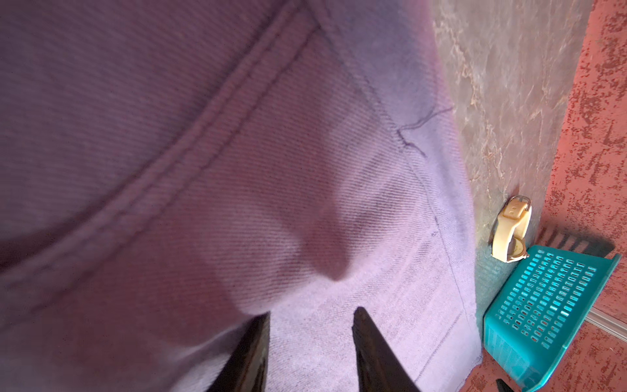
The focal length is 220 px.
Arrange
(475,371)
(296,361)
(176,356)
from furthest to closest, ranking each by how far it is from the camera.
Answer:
1. (475,371)
2. (296,361)
3. (176,356)

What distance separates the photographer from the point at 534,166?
0.894 feet

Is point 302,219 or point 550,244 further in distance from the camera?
point 550,244

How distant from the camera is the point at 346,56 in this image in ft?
0.243

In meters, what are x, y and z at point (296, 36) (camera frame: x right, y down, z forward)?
(-0.004, -0.043, 0.064)

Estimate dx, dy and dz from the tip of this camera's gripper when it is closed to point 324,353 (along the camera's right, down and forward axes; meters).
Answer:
(0.009, 0.036, 0.035)

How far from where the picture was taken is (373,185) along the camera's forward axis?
0.101m

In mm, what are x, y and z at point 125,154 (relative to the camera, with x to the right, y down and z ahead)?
(-44, -9, 52)

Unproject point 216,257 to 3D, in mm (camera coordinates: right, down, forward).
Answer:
(-30, 19, 70)

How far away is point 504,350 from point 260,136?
652mm

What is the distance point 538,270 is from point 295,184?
1.955 ft

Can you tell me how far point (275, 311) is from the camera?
0.304 feet

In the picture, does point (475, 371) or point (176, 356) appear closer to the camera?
point (176, 356)

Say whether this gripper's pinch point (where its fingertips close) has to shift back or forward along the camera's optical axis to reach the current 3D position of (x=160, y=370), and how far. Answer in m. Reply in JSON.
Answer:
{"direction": "back", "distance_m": 0.022}

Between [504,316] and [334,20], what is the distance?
57.9 cm

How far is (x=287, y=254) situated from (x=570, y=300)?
22.29 inches

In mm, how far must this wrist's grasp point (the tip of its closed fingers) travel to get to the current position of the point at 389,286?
72

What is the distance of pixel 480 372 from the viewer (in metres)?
0.683

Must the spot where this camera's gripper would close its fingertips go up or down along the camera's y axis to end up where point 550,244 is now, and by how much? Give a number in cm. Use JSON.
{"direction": "down", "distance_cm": 5.7}

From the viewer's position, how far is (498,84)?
14.6 cm

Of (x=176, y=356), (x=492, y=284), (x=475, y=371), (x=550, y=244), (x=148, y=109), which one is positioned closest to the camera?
(x=148, y=109)

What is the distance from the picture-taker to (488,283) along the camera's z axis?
363mm

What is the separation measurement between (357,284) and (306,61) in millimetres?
105

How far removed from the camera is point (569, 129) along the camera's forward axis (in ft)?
1.013

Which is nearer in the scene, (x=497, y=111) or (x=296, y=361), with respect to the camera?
(x=296, y=361)

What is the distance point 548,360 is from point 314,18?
56.6 cm

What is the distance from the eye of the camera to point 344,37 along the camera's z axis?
71mm
